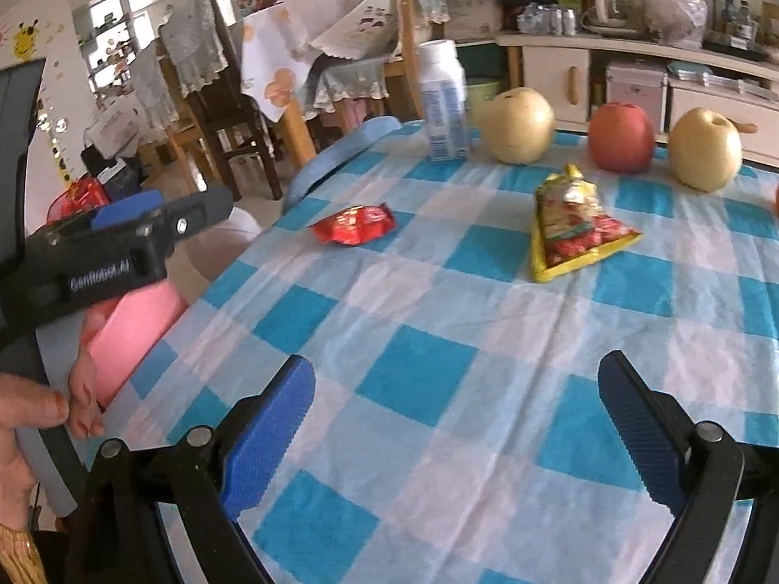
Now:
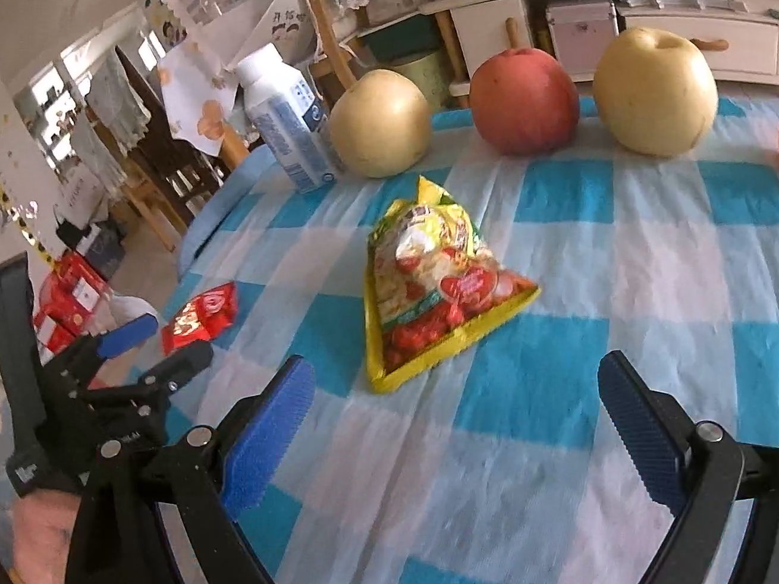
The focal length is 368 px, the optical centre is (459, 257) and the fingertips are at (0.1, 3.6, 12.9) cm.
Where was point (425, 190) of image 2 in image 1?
[572, 171]
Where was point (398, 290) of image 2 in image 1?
[562, 219]
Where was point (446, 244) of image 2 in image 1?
[589, 202]
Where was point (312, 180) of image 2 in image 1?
[448, 152]
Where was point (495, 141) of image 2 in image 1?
[600, 158]
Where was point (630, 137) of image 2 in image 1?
[685, 174]
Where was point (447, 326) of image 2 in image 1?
[590, 245]
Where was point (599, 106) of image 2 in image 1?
[669, 151]
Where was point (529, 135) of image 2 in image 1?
[629, 159]
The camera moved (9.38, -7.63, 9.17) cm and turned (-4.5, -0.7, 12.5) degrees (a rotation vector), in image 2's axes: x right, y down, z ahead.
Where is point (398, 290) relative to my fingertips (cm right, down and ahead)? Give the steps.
Match in image 1: (562, 219)
Lens distortion: small
Corrected for the turn = (562, 219) rotated by (4.5, 0.7, -12.5) degrees = (554, 167)
Disparity in x = 554 - 398 = 156 px
Pixels from centre = 554 - 459 = 95 px
Depth = (focal length · move right - pixels from centre · move ahead) / disparity = (368 · 9.38 - 95 · 9.17) / 156 = (3451.84 - 871.15) / 156 = 2580.69 / 156 = 16.5 cm
Right of the camera = (x - centre x) · depth / focal length = (398 - 459) · 16.5 / 368 = -2.7 cm
Down from the camera = (y - centre y) · depth / focal length = (290 - 257) · 16.5 / 368 = 1.5 cm
From the fingertips = (right, down, depth) - fingertips = (-2.7, 1.5, 16.5) - (0.1, 3.6, 12.9) = (-2.8, -2.1, 3.6) cm
Is that point where the fingertips would close? no
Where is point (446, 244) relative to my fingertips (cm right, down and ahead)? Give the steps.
Match in image 1: (589, 202)
Lens distortion: too large to triangulate
Depth by eye ≈ 16.6 cm
Right of the camera = (x - centre x) · depth / focal length = (446 - 459) · 16.6 / 368 = -0.6 cm
Down from the camera = (y - centre y) · depth / focal length = (244 - 257) · 16.6 / 368 = -0.6 cm
From the fingertips = (right, down, depth) - fingertips = (-0.6, -0.6, 16.6) - (0.1, 3.6, 12.9) = (-0.7, -4.2, 3.7) cm
Is that point where the fingertips would close? no
